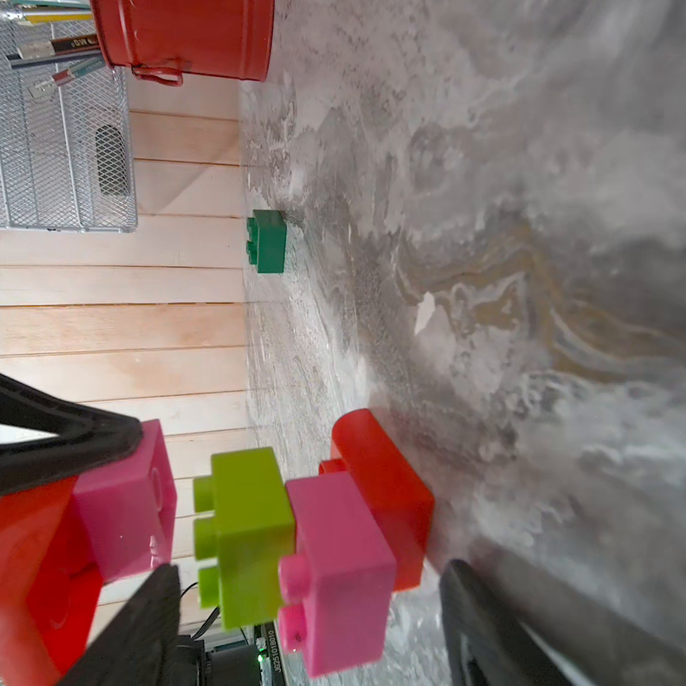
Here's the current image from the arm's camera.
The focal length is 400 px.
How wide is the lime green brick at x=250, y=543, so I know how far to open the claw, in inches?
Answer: Roughly 1.0 in
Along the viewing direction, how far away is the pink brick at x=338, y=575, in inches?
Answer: Roughly 3.4 in
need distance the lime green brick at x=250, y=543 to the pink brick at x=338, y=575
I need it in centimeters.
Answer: Roughly 2.2 cm
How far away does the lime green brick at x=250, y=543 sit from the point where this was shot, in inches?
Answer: Roughly 3.7 in
